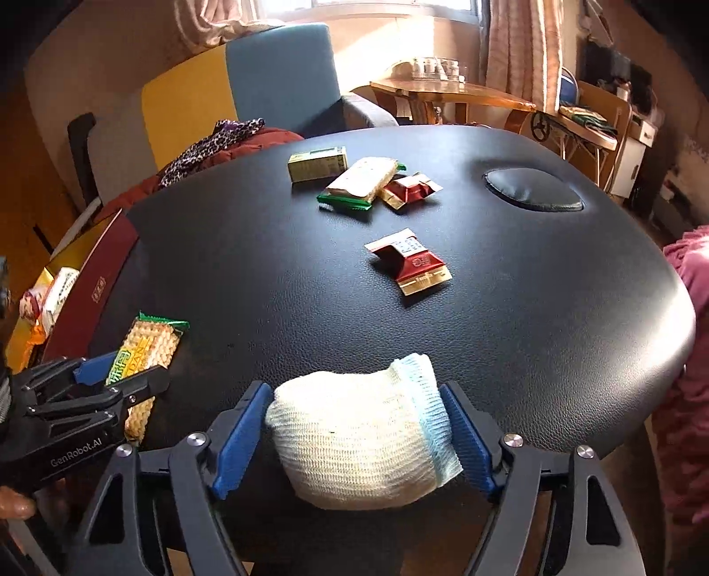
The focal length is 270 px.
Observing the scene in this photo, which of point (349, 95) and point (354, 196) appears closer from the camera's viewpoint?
point (354, 196)

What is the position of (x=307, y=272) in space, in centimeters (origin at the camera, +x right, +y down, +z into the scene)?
(-3.5, -3.0, 20.8)

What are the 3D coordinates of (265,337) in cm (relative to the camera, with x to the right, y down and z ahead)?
(-5.8, 1.8, 17.5)

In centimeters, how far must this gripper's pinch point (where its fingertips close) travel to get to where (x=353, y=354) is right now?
3.4

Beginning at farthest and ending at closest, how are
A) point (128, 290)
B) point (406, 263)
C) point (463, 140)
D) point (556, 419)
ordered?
point (463, 140), point (128, 290), point (406, 263), point (556, 419)

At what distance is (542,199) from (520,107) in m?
0.779

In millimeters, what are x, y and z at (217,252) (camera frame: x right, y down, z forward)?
(-135, -58, 244)

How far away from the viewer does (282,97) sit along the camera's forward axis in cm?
71.4

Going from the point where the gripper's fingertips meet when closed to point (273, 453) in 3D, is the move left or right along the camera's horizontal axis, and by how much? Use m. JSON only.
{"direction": "left", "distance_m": 0.044}

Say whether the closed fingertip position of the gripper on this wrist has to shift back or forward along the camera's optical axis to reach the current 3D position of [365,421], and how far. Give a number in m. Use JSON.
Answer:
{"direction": "back", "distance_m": 0.035}

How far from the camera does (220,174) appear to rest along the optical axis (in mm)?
387

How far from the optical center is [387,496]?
8.0 cm

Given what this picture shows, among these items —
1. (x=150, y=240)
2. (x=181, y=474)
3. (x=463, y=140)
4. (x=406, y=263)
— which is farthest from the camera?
(x=463, y=140)

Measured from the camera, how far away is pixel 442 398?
0.336 feet

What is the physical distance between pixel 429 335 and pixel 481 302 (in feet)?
0.156

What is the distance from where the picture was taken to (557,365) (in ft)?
0.449

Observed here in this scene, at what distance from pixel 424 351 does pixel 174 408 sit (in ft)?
0.554

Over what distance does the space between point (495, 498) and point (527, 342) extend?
12.4 cm

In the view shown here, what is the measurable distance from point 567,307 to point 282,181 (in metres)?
0.344

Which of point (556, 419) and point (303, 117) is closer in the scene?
point (556, 419)

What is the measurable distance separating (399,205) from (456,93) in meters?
0.734

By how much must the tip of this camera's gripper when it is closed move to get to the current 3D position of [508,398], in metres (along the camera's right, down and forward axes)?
(0.087, 0.013, 0.002)

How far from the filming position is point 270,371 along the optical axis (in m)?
0.159

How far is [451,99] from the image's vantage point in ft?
2.017

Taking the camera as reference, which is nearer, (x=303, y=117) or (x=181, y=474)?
(x=181, y=474)

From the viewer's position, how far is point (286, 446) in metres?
0.094

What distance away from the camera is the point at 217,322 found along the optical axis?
0.188 meters
